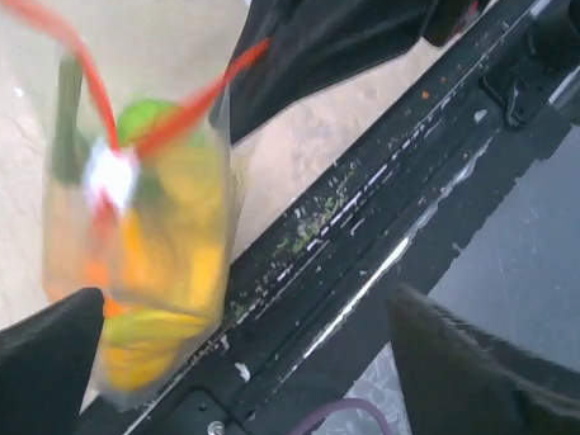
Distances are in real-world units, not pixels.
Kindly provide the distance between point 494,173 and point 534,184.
4.9 cm
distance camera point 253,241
43.2 cm
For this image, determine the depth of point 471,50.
54.3 cm
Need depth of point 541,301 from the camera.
49.0 cm
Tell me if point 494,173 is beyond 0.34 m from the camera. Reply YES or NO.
YES
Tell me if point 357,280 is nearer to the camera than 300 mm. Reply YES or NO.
NO
